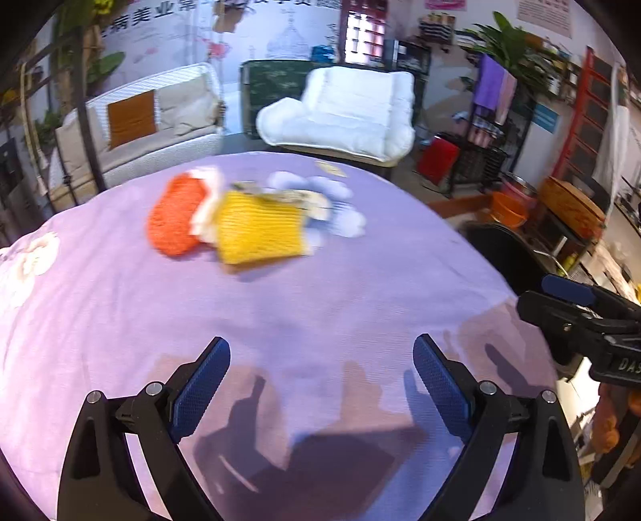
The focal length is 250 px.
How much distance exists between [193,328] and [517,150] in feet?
8.16

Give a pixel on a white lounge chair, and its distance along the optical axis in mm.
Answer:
(349, 112), 1414 mm

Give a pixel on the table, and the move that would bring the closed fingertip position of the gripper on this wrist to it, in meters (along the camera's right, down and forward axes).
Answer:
(321, 289), offset (0.000, -0.019, 0.079)

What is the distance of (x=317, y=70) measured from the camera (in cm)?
143.2

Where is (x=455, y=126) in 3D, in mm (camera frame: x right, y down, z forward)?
(926, -993, 1309)

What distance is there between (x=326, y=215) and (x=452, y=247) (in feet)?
0.48

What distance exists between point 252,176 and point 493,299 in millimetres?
326

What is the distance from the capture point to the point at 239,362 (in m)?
0.16

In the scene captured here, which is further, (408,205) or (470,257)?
(408,205)

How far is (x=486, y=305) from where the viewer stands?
196 mm

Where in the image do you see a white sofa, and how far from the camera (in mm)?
(158, 144), 929 mm

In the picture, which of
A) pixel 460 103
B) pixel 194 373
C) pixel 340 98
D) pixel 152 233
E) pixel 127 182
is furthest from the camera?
pixel 460 103

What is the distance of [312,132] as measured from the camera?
40.40 inches

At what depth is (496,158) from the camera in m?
1.44

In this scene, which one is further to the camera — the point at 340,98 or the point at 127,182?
the point at 340,98

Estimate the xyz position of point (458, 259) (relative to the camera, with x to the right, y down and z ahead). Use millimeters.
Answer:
(147, -11, 236)

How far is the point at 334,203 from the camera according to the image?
0.28m

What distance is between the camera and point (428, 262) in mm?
232

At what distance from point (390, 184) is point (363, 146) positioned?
2.588 feet

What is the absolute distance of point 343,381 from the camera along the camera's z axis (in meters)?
0.15
